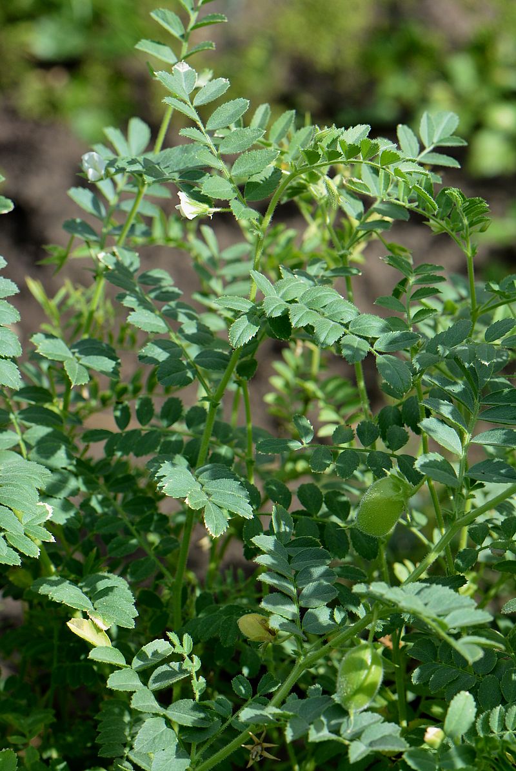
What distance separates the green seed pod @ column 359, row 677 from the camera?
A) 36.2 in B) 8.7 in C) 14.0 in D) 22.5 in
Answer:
C
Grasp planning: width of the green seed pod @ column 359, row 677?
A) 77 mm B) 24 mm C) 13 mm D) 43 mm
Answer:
C
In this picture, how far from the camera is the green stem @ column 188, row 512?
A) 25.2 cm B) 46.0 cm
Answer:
B
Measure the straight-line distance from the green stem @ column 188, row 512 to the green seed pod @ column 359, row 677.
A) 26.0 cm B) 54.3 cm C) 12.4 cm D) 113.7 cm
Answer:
C
